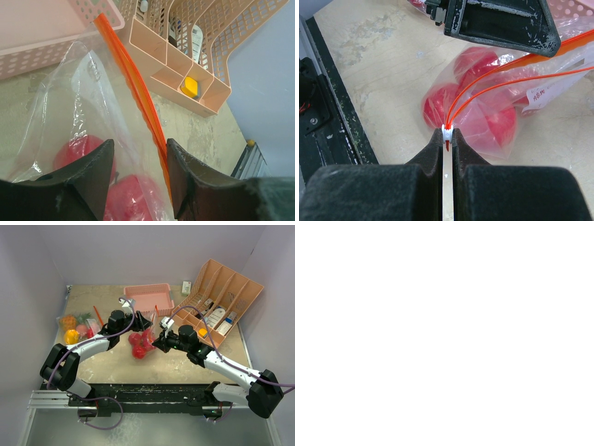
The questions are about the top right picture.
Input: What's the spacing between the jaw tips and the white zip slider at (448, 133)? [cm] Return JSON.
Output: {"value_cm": 2.0}
